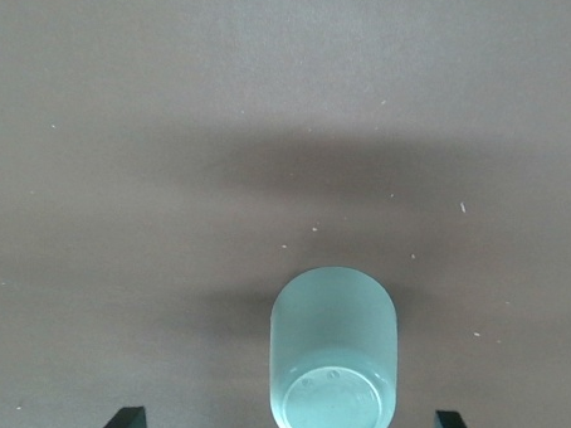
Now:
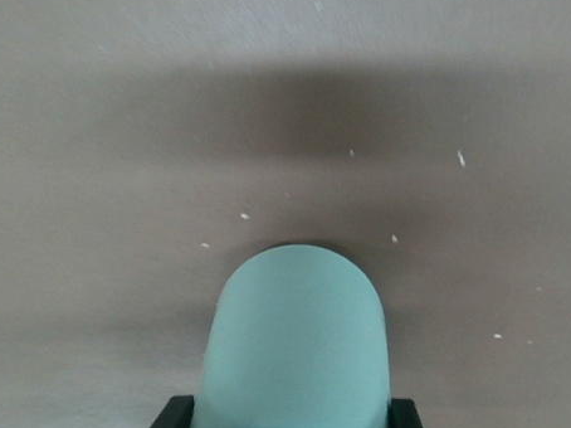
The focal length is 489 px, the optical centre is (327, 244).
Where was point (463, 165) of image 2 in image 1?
[464, 212]
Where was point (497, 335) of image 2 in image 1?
[477, 334]
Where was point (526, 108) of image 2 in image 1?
[508, 180]
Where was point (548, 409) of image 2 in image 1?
[510, 396]
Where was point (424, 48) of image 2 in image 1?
[446, 135]
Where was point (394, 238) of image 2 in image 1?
[412, 256]
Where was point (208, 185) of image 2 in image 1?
[293, 206]
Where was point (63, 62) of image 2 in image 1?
[214, 116]
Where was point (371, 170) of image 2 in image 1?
[403, 208]
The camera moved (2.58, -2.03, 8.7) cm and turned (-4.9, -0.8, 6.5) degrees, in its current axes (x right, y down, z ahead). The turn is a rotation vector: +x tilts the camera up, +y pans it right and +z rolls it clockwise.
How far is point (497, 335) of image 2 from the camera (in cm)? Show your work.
Same point in image 1: (477, 334)
Lens distortion: small
Corrected for the turn = (477, 334) rotated by (4.9, 0.8, -6.5) degrees = (490, 274)
Shift in y = 274 - 335 = -61 px
Pixels from centre = 274 - 244 = 30 px
Depth = (focal length * move down - pixels from centre * move ahead) / shift = (489 * (-2.03) - 30 * 8.7) / (-61) = (-992.67 - 261) / (-61) = -1253.67 / (-61) = 20.6 cm
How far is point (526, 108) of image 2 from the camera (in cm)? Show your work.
Same point in image 1: (508, 180)
Lens distortion: small
Corrected for the turn = (508, 180) rotated by (4.9, 0.8, -6.5) degrees = (508, 115)
Shift in x = 508 - 526 = -18 px
Pixels from centre = 508 - 327 = 181 px
Depth = (focal length * move right - pixels from centre * move ahead) / shift = (489 * 2.58 - 181 * 8.7) / (-18) = (1261.62 - 1574.7) / (-18) = -313.08 / (-18) = 17.4 cm
